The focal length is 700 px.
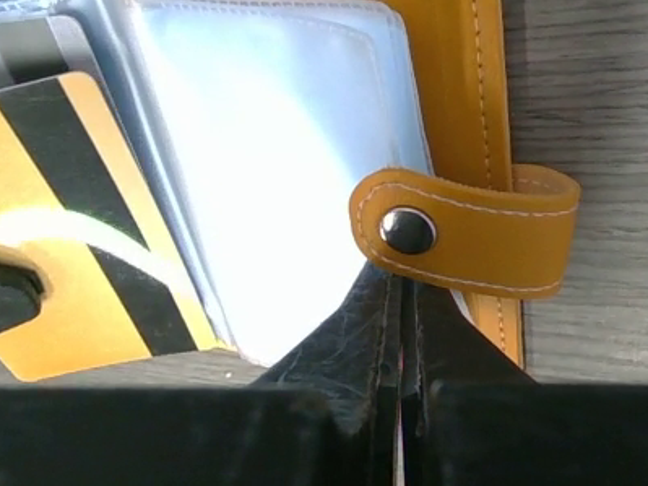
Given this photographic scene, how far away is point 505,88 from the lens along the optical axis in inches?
4.71

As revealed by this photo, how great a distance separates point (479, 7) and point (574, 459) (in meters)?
0.094

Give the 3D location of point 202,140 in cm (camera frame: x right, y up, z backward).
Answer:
(-2.4, 2.1, -14.8)

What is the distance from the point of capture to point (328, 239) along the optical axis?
6.01 inches

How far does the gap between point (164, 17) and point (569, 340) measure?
10.6cm

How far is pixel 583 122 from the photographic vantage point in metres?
0.118

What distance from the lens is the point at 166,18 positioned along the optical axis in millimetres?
133

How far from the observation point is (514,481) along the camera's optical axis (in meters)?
0.031

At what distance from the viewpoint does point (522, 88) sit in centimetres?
11.9

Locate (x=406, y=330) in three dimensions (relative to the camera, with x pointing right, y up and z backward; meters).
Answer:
(0.012, -0.013, -0.103)

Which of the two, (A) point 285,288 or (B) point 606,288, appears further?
(A) point 285,288

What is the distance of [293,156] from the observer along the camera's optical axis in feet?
0.465

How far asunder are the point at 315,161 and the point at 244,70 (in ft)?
0.073

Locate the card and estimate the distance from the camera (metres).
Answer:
[52,228], 0.166 metres

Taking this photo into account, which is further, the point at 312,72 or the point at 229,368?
the point at 229,368

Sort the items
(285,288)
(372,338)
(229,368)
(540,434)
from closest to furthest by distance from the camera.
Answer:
1. (540,434)
2. (372,338)
3. (285,288)
4. (229,368)

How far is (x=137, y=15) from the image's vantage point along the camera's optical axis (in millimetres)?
135
